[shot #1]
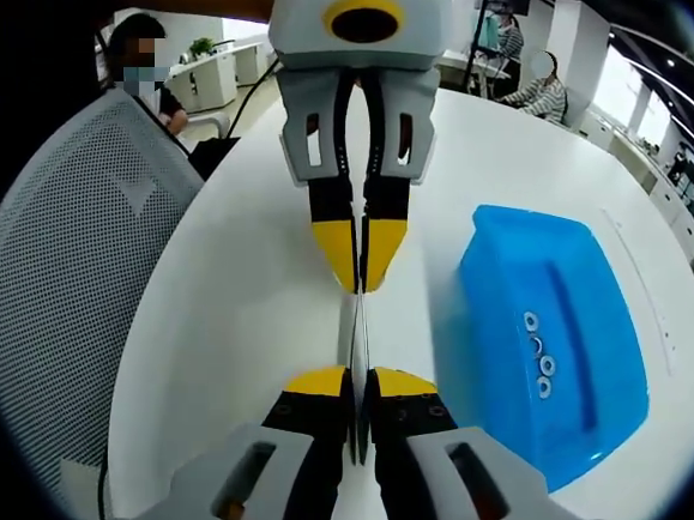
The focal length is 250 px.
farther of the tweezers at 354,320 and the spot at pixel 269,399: The tweezers at 354,320.
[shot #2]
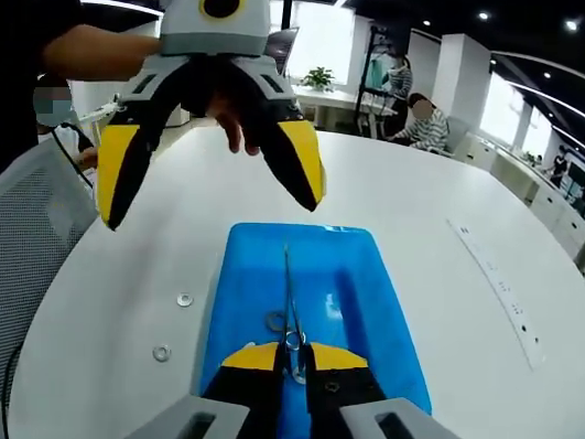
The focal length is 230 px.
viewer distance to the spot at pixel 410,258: 256 mm.
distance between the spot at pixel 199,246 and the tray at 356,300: 172 mm.
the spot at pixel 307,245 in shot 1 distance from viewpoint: 189 mm.
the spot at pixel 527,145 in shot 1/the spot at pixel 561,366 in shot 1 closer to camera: The spot at pixel 561,366 in shot 1.
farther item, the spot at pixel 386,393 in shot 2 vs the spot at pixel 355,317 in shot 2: The spot at pixel 355,317 in shot 2.
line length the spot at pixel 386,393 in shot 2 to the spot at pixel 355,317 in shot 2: 75 mm.
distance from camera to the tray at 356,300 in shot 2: 193 mm.
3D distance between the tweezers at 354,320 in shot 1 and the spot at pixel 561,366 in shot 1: 157 mm.
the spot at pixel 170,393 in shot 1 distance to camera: 114 mm.
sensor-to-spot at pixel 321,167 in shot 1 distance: 119 mm.
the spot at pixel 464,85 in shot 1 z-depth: 1458 mm.
